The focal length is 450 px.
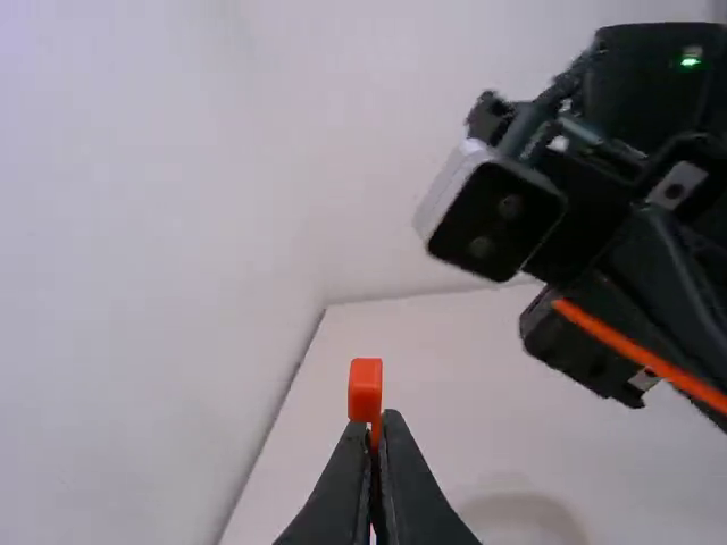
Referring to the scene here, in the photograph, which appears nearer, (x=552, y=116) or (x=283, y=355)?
(x=552, y=116)

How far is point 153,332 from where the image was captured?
0.49 meters

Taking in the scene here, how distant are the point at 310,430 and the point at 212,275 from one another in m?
0.28

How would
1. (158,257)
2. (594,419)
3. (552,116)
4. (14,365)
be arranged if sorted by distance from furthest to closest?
(594,419) → (158,257) → (14,365) → (552,116)

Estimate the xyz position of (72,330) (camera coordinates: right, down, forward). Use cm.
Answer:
(-27.0, 4.9, 39.4)

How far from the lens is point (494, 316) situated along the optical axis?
86.3 cm

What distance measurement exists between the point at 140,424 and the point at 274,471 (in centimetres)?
22.2

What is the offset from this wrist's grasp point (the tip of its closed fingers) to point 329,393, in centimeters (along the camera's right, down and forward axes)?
(-7.4, 16.2, 65.2)

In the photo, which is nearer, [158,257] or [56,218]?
[56,218]

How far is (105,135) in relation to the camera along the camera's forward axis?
1.517 ft

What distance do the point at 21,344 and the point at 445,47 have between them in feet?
2.45

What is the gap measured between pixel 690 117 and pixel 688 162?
0.07 metres

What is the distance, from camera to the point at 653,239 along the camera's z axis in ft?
0.47

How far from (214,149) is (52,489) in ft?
1.57

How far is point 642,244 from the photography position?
148 millimetres

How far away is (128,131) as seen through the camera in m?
0.50

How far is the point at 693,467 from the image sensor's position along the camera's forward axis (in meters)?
0.50

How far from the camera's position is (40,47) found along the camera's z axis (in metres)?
0.40

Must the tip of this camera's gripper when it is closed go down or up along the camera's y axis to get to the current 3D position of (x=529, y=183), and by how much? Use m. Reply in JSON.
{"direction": "up", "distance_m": 0.068}

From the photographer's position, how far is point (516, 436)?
23.05 inches

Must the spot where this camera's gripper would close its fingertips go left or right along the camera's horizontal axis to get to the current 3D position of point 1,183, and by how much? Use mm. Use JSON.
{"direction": "left", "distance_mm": 300}

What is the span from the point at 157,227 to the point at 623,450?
24.45 inches

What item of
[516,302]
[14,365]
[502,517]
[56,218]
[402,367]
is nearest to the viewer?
[14,365]

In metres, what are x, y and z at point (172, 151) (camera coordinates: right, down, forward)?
(-0.259, -0.161, 0.567)

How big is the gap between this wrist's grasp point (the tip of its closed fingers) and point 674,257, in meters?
0.11

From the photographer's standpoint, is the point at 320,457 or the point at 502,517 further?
the point at 320,457

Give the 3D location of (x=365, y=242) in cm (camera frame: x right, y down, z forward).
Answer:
(-1.8, -7.5, 97.1)
